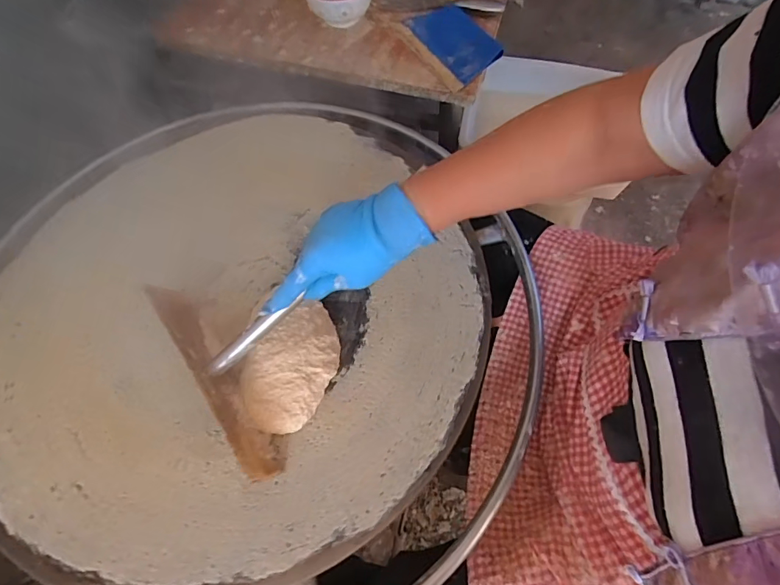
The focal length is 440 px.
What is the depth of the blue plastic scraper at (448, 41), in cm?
76.2
